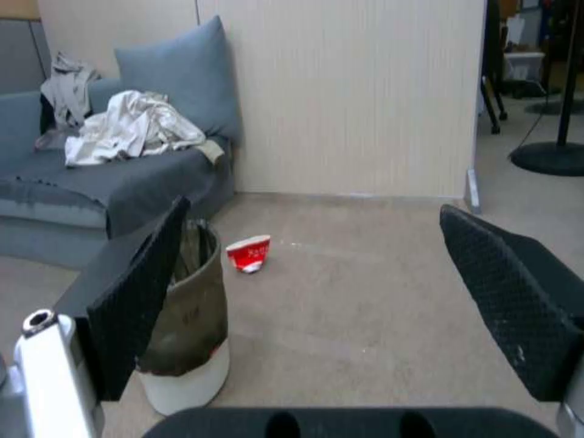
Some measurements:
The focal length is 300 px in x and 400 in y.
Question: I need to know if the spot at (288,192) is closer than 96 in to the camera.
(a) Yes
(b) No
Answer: (a) Yes

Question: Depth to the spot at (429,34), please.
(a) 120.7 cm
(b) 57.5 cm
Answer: (a) 120.7 cm

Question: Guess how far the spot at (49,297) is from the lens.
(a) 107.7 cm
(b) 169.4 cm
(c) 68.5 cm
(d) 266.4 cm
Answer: (a) 107.7 cm

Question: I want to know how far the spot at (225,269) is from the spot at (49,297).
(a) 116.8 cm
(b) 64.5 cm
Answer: (b) 64.5 cm

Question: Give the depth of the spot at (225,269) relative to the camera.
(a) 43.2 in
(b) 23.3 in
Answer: (a) 43.2 in

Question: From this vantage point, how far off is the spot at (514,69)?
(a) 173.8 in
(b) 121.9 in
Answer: (b) 121.9 in

